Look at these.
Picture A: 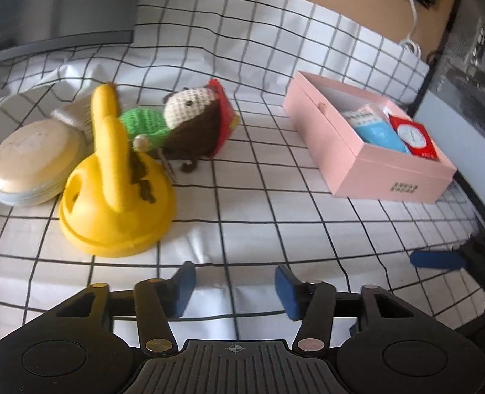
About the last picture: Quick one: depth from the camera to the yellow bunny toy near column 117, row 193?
Approximately 13.3 cm
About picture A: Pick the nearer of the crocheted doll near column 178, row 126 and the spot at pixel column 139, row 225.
The spot at pixel column 139, row 225
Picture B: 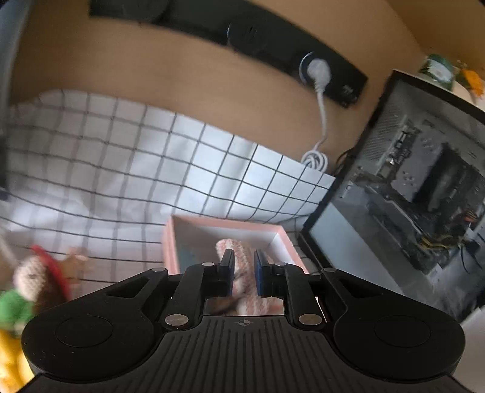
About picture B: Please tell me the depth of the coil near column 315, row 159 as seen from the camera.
Approximately 42.1 cm
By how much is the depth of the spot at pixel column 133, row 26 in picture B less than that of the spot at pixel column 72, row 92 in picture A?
5.7 cm
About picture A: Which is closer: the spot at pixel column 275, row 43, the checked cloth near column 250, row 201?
The checked cloth near column 250, row 201
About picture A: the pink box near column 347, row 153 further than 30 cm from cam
No
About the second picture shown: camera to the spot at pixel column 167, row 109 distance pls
Approximately 30.6 cm
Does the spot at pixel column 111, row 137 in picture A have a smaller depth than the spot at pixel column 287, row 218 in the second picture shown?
Yes
